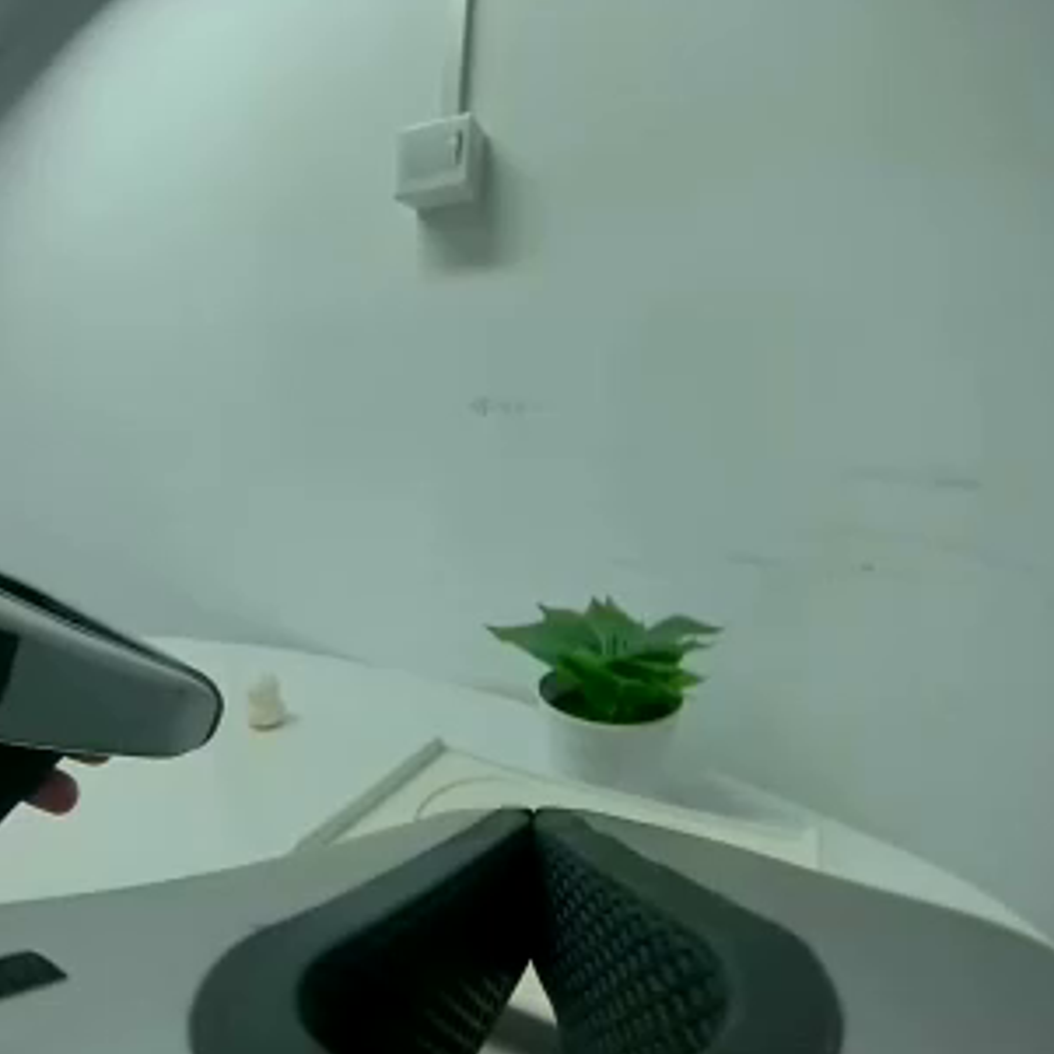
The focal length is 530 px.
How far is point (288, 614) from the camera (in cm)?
71.7
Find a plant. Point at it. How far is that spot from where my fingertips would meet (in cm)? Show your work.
Where the fingertips would meet: pixel (498, 804), depth ≈ 10.7 cm
Plant: pixel (618, 674), depth ≈ 36.0 cm
Ahead = object depth - fingertip depth = 36.0 - 10.7 = 25.3 cm
Right of the fingertips ≈ 6.7 cm
Down from the fingertips ≈ 2.9 cm
Total distance = √(ahead² + right² + down²) = √(25.3² + 6.7² + 2.9²) = 26.3 cm
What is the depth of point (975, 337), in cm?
38.6
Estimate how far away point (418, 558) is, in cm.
62.4
